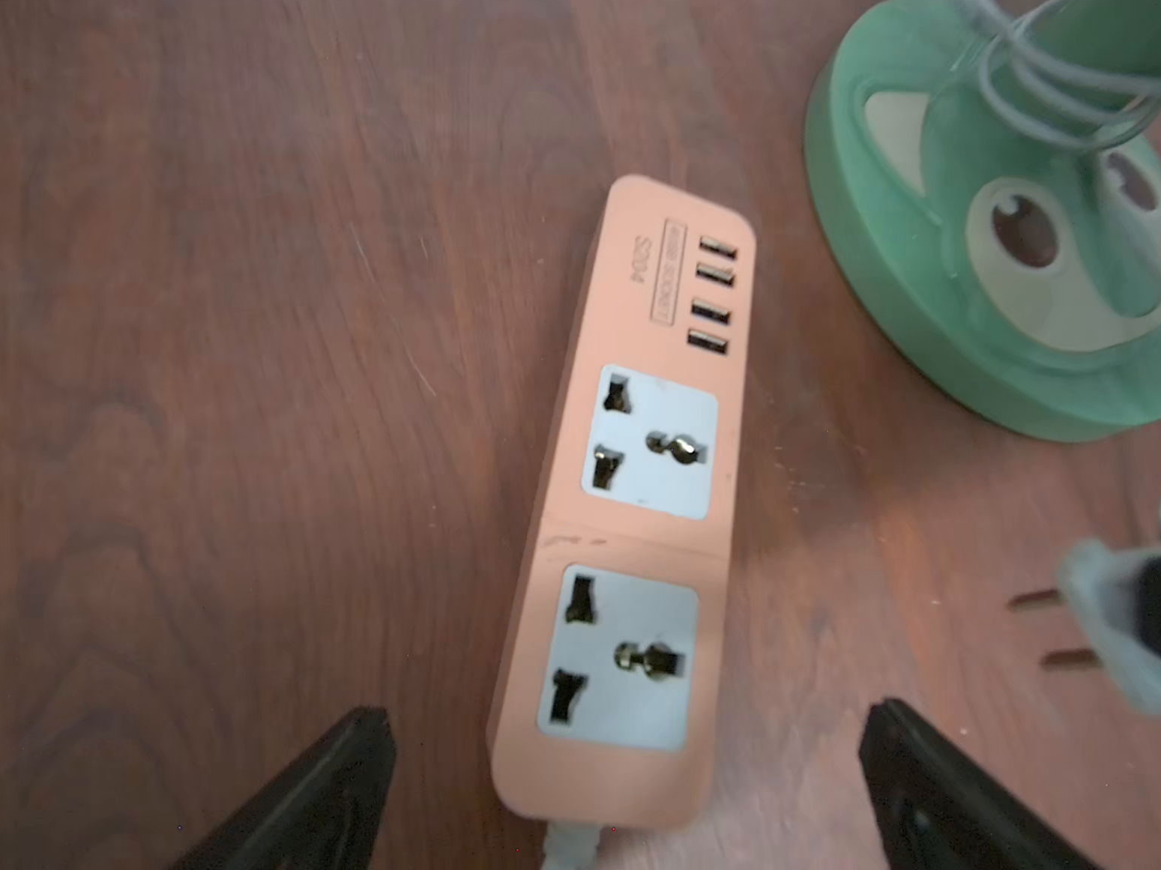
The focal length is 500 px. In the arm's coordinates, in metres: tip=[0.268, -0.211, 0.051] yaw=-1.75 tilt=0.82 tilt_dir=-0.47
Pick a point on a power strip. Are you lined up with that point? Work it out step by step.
Power strip: at (605, 699)
Where the gripper would land if lowered straight down: (614, 701)
Offset right in the image ≈ -0.001 m
Offset up in the image ≈ 0.001 m
Image right, in the arm's axes = (cos(yaw), sin(yaw)) = (cos(-1.75), sin(-1.75)) = (-0.178, -0.984)
Image up, in the arm's axes = (-sin(yaw), cos(yaw)) = (0.984, -0.178)
Move = offset right × image right + offset up × image up = -0.001 × (-0.178, -0.984) + 0.001 × (0.984, -0.178) = (0.001, 0.001) m
Goal = tip + move = (0.268, -0.211) + (0.001, 0.001) = (0.269, -0.210) m
Distance to move = √(0.001² + 0.001²) = 0.001 m
Lined up (within 0.02 m)? 0.001 < 0.02, so yes
